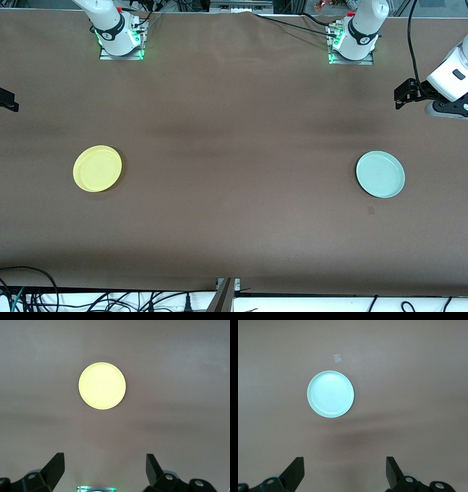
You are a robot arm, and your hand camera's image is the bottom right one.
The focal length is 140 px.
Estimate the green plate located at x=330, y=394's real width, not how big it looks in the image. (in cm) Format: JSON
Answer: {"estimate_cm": 18.6}
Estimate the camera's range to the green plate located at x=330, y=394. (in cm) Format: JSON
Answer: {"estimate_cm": 55.8}
